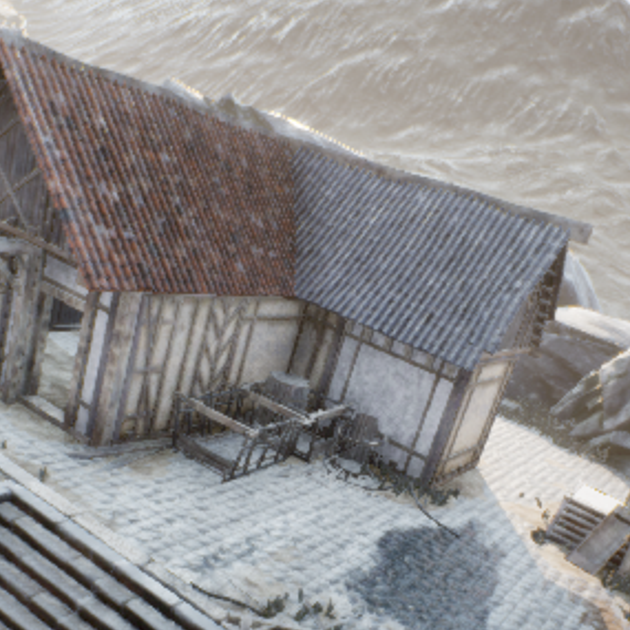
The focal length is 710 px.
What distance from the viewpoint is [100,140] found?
500 inches

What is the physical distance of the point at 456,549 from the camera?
12.3 meters

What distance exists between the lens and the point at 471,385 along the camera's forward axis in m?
14.4

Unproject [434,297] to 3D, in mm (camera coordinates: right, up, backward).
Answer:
(2458, 288, -14484)

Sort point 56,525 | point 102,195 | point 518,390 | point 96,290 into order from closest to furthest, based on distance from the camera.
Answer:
1. point 56,525
2. point 96,290
3. point 102,195
4. point 518,390

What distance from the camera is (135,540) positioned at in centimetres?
988

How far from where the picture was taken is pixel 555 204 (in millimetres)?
73355

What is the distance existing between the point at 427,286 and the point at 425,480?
4094 mm

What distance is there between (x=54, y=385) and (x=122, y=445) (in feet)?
9.60

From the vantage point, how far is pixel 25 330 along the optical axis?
512 inches

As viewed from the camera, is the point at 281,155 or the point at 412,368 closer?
the point at 412,368

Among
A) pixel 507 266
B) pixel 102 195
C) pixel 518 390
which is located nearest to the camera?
pixel 102 195

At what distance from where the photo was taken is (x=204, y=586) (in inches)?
362

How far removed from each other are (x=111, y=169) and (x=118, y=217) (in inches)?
37.3

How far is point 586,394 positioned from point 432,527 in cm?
1223

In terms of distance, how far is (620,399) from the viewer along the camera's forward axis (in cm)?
2161

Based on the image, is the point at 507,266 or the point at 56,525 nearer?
the point at 56,525

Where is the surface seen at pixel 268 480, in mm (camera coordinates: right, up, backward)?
(-851, -3150, -13019)

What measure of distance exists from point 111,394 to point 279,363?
188 inches

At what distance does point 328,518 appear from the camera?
12.2 m

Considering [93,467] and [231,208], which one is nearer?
[93,467]

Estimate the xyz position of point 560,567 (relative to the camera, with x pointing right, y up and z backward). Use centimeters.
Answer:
(474, -485, -1281)

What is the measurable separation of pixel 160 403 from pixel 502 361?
747 centimetres
